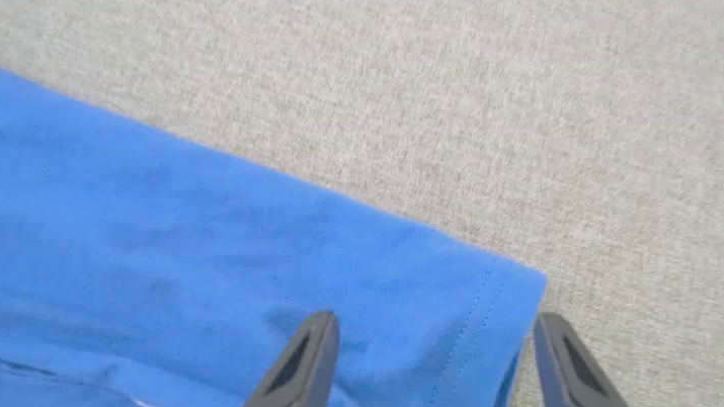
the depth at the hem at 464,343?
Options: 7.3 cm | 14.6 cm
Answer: 14.6 cm
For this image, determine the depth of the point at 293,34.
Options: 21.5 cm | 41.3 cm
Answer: 21.5 cm
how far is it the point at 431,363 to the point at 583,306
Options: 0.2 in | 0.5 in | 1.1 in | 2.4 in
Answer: 2.4 in
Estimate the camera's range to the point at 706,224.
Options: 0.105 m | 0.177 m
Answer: 0.177 m
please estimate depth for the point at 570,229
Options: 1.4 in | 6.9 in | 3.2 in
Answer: 6.9 in
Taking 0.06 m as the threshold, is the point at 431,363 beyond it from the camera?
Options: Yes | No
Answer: Yes
